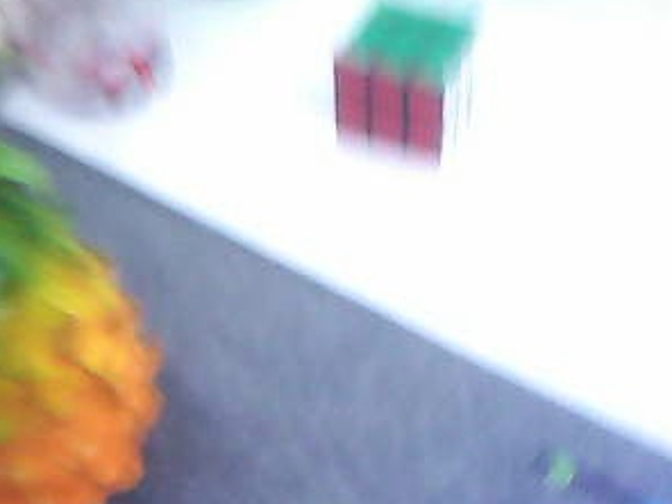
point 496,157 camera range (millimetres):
502
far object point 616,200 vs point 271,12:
point 271,12
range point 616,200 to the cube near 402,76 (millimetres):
117
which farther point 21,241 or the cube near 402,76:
cube near 402,76
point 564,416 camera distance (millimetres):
405
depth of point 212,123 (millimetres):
527
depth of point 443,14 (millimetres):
486
